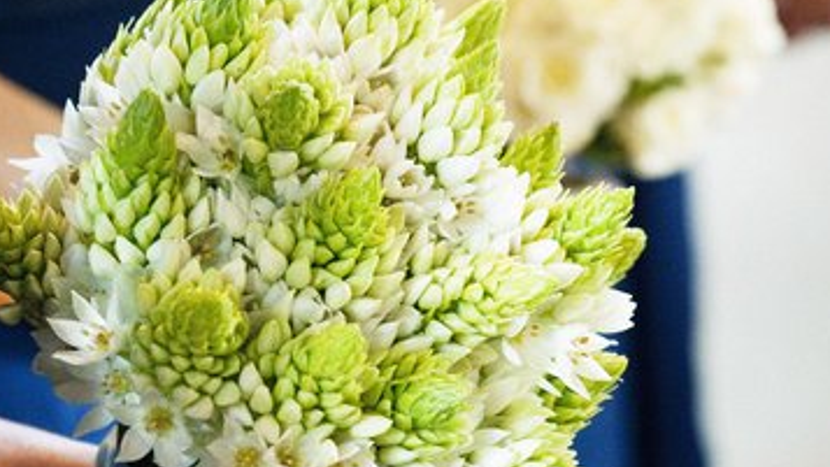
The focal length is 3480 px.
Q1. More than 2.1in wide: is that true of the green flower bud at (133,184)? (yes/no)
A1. No.

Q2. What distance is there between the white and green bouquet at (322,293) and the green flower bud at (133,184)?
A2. Close to 3in.

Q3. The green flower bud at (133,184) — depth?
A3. It's roughly 46in from the lens.

